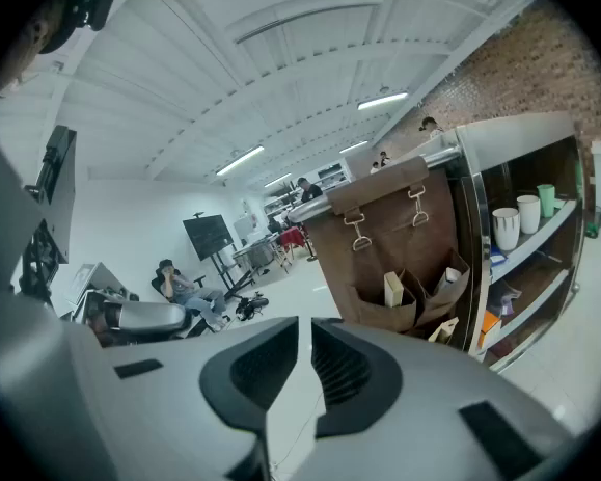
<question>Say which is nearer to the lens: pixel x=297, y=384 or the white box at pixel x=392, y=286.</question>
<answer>the white box at pixel x=392, y=286</answer>
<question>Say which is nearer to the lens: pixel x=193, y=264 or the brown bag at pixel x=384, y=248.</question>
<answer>the brown bag at pixel x=384, y=248</answer>
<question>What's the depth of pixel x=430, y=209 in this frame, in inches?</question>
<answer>8.6 in</answer>
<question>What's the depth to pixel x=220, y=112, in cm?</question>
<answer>193.4 cm</answer>
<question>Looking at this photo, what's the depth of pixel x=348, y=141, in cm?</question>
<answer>469.2 cm</answer>
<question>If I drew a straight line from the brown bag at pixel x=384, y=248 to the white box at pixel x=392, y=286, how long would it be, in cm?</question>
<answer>7.8 cm</answer>
